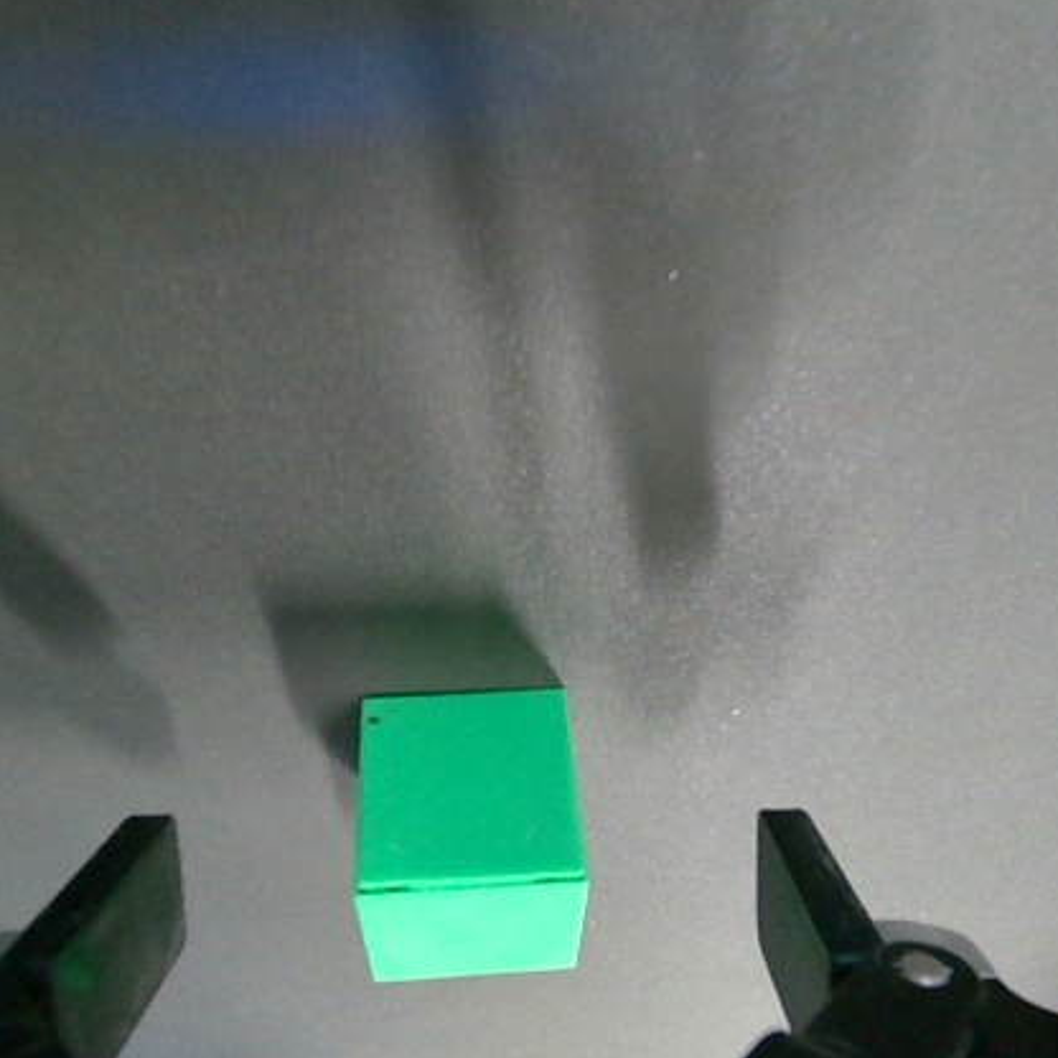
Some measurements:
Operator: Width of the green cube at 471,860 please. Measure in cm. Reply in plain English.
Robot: Best guess: 3.4 centimetres.
